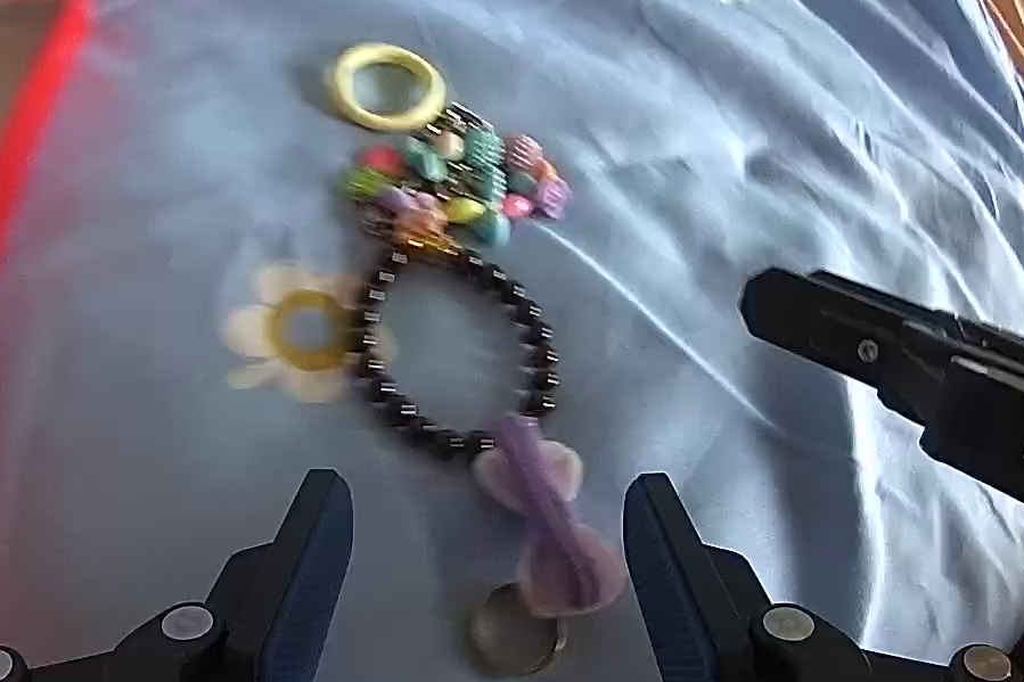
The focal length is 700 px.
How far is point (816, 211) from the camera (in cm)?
27.7
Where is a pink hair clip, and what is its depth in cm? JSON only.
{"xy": [573, 572], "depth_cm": 15.2}
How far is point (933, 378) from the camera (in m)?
0.125
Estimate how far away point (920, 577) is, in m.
0.195
